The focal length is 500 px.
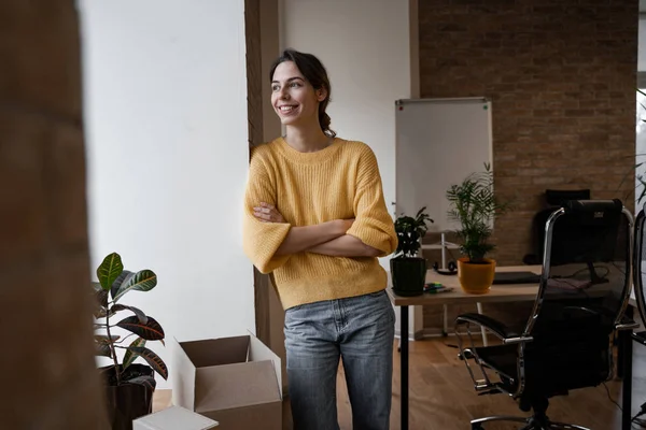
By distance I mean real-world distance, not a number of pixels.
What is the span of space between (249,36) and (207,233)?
843 mm

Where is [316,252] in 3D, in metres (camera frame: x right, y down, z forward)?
(-0.02, 0.12, 1.56)

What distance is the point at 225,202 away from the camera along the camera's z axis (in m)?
2.02

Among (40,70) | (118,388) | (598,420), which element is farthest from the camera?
(598,420)

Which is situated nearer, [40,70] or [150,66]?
[40,70]

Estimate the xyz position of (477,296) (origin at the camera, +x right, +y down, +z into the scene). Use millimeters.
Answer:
(780, 410, 2514)

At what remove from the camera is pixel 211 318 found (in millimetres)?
2035

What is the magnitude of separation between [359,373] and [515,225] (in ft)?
12.1

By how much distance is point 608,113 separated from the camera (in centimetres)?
483

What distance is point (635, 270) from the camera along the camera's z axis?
237cm

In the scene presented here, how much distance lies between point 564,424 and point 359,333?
1656 mm

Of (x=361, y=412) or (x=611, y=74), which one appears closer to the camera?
(x=361, y=412)

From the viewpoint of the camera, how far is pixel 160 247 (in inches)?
79.0

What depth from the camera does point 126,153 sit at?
197cm

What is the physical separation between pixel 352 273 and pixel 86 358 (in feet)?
3.96

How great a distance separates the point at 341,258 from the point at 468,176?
130 inches

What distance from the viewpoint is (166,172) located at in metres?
1.99

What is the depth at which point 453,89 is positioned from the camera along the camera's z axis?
4.73 m

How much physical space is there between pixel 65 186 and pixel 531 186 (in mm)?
4979

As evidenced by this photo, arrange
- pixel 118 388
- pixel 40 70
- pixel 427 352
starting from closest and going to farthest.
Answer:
1. pixel 40 70
2. pixel 118 388
3. pixel 427 352

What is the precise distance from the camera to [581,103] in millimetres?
4824

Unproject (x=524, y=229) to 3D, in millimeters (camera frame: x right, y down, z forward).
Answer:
(1949, 140, 4809)

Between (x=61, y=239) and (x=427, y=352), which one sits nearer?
(x=61, y=239)
